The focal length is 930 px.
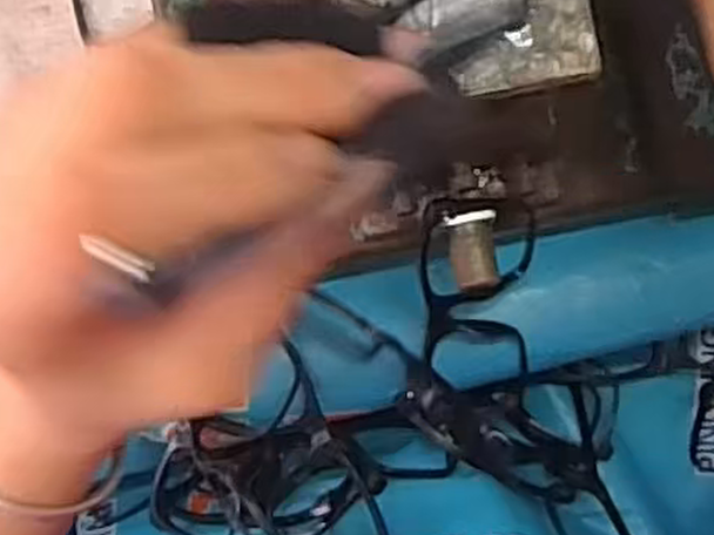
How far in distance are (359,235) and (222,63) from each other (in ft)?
0.800

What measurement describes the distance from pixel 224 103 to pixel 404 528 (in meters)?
0.329

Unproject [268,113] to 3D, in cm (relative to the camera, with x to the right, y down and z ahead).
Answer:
(-1.6, -2.8, 16.9)

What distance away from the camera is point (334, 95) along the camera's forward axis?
0.173m

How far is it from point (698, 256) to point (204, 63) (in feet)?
1.099

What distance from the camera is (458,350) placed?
1.464 feet

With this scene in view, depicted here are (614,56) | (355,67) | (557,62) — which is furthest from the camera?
(614,56)

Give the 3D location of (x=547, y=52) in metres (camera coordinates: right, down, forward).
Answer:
(0.056, -0.063, 0.275)

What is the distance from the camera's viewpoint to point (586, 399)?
0.545 m

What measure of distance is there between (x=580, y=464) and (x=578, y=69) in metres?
0.297

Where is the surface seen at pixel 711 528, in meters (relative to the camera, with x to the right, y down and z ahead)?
(0.218, 0.161, 0.580)

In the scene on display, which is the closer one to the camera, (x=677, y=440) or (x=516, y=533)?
(x=516, y=533)

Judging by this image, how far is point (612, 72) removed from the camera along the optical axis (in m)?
0.415

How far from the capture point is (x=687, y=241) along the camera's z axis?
1.452 feet

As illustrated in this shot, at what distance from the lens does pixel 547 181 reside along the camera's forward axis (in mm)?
402

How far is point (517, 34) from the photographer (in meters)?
0.276

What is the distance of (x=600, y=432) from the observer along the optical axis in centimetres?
53.7

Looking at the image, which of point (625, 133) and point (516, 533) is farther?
point (516, 533)

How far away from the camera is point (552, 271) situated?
0.445 meters

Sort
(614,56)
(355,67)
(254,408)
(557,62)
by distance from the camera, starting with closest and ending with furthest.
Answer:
(355,67)
(557,62)
(614,56)
(254,408)

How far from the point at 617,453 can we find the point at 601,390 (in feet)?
0.128

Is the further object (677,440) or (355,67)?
(677,440)

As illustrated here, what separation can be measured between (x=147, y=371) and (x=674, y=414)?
1.475ft
